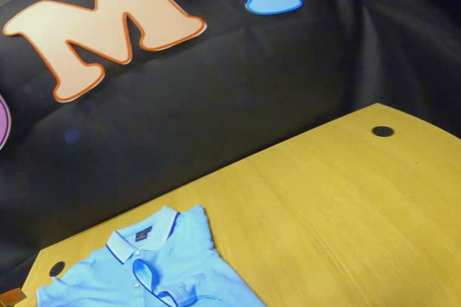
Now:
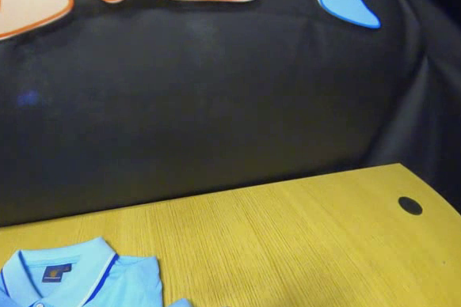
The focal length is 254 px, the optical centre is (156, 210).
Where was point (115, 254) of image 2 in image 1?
[177, 212]
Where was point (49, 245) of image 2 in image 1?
[134, 221]
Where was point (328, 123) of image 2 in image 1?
[296, 94]
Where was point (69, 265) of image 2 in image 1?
[150, 227]
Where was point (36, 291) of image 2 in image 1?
[133, 246]
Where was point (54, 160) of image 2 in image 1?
[125, 166]
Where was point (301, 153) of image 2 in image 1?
[285, 122]
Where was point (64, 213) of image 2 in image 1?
[140, 200]
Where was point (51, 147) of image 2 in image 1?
[122, 158]
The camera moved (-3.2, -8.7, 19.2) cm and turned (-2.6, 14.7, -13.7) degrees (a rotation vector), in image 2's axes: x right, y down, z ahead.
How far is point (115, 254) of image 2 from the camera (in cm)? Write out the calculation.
Match in image 1: (177, 212)
Lens distortion: too large to triangulate
Depth ≈ 32.0 cm
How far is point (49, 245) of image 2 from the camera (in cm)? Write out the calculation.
Match in image 1: (134, 221)
Lens distortion: too large to triangulate
Depth ≈ 36.3 cm
